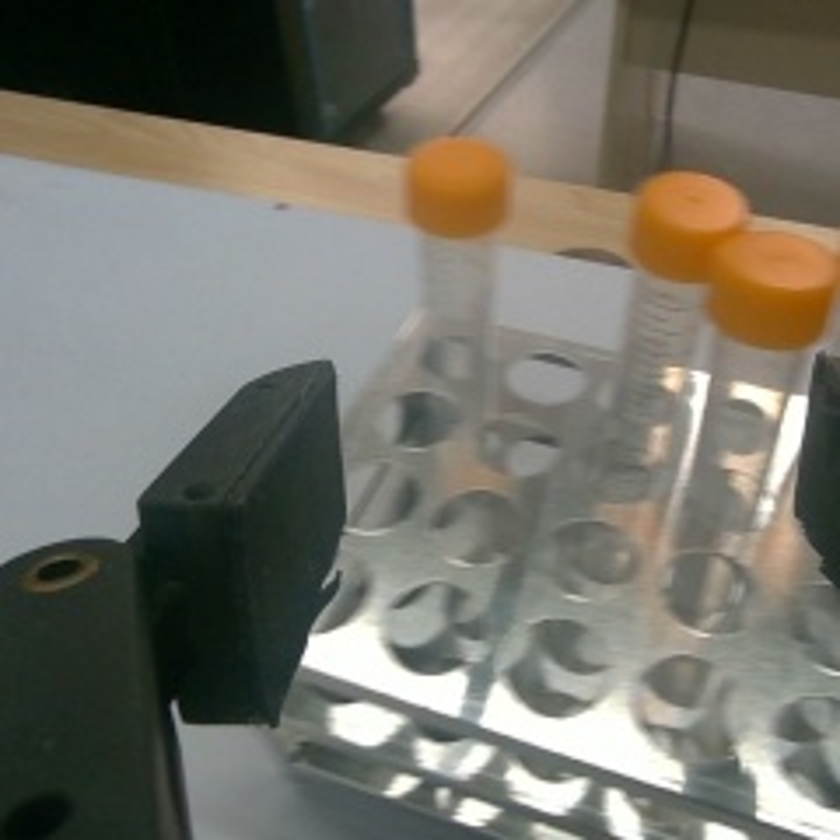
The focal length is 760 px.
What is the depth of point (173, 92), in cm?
132.4
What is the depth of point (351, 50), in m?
1.625
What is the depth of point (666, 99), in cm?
141.4
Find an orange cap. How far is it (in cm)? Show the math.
Pixel: (691, 215)
Edge pixels: (633, 209), (723, 239)
Size in the image = √((723 - 633)² + (239 - 209)²) = 95 px
Physical size ≈ 1.7 cm
Distance = focal length · physical size / size in the image = 760 · 1.7 / 95 = 13.6 cm
